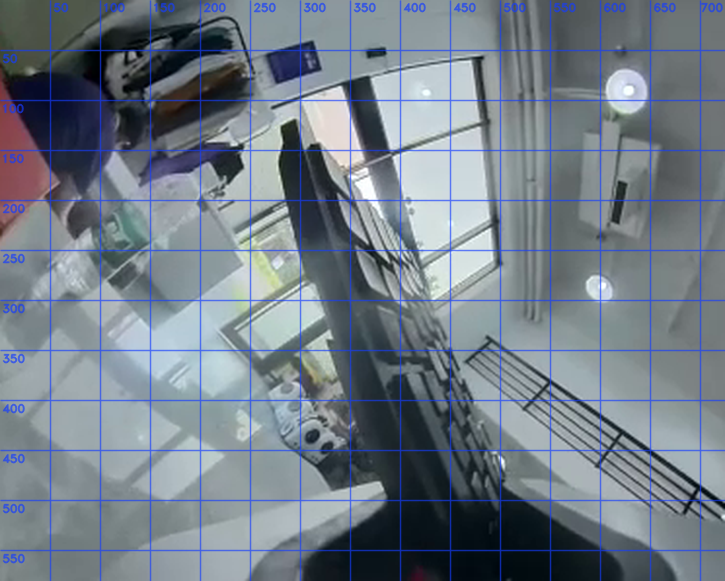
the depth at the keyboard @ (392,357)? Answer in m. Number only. 0.08
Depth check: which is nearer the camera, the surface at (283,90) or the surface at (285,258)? surface at (283,90)
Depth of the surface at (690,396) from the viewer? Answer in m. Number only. 2.18
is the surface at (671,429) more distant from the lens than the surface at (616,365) no
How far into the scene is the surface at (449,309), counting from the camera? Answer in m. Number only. 4.02
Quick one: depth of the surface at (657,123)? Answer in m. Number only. 2.05
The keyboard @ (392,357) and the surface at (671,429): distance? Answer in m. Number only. 4.68
